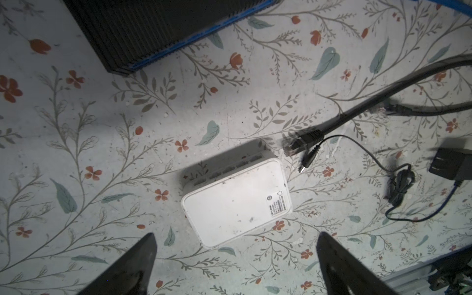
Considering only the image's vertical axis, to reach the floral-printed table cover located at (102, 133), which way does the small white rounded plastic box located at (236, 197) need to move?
up
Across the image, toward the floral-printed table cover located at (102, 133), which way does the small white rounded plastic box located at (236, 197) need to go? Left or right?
left
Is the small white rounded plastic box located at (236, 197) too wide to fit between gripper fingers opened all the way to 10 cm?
No
